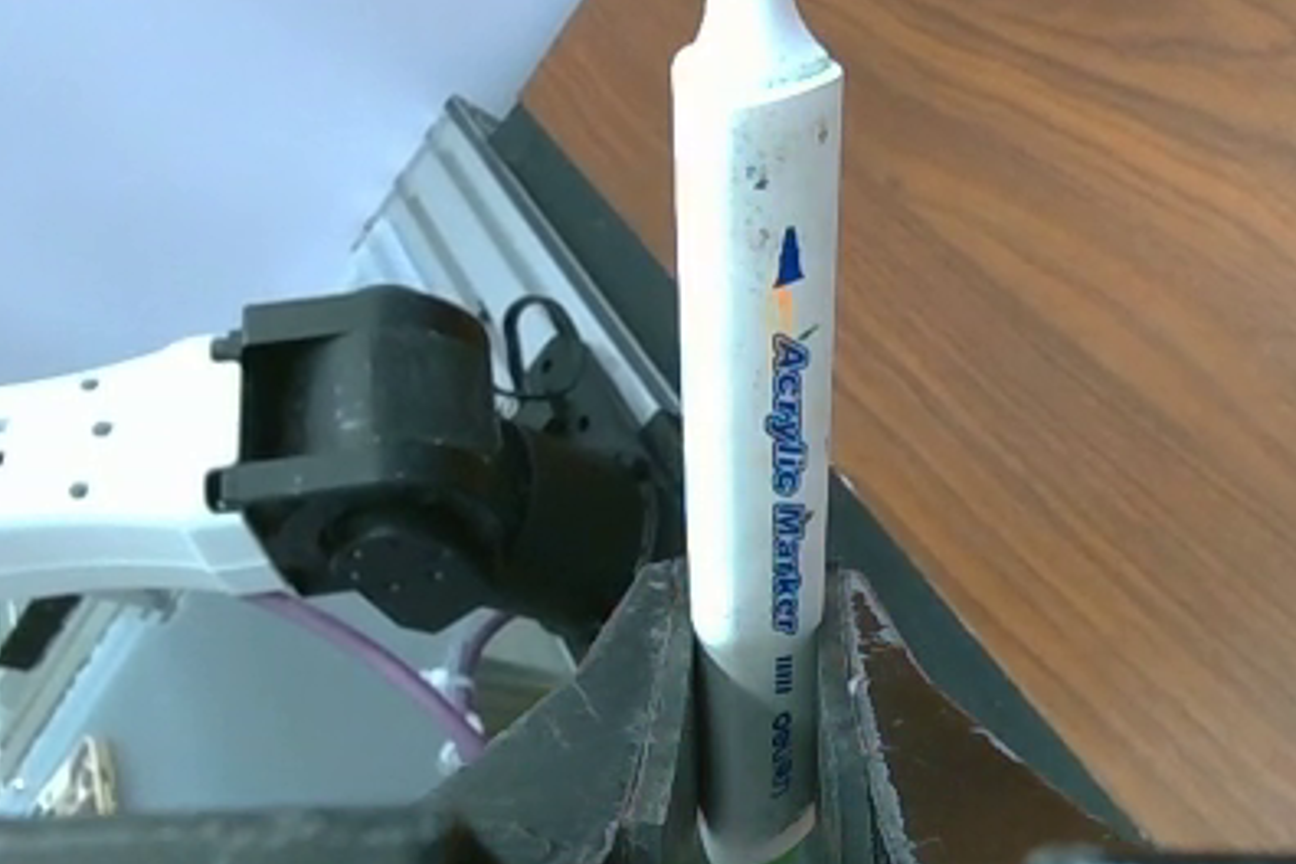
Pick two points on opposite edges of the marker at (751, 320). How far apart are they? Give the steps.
Real size: about 1.2 cm
Edge pixels: (682, 320), (832, 320)
Size in the image = 832 - 682 = 150 px
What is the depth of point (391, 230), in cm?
65.7
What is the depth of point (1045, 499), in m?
0.362
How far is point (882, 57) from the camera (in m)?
0.459
